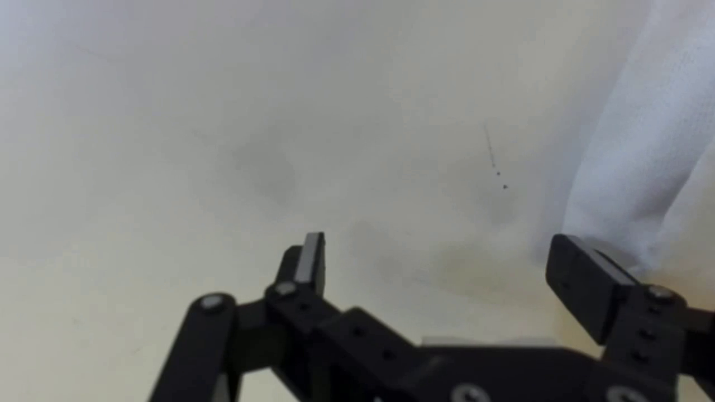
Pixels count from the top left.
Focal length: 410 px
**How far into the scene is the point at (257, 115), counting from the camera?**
Roughly 17.8 centimeters.

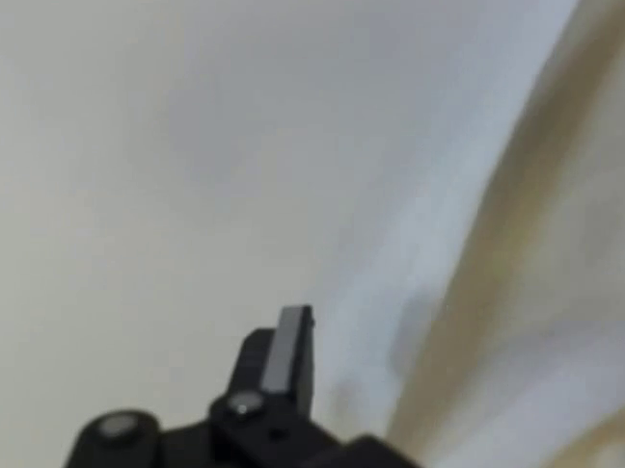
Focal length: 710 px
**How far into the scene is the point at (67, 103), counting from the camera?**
Roughly 19.2 centimeters.

